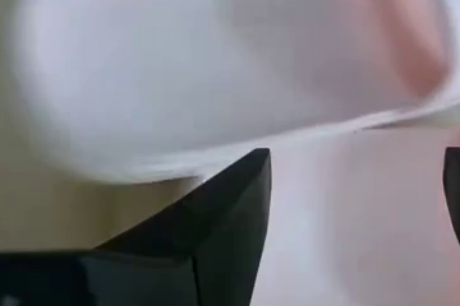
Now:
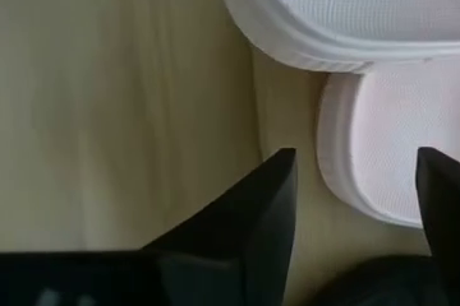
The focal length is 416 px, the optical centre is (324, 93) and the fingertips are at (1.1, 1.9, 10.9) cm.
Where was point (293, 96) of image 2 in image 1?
[146, 205]
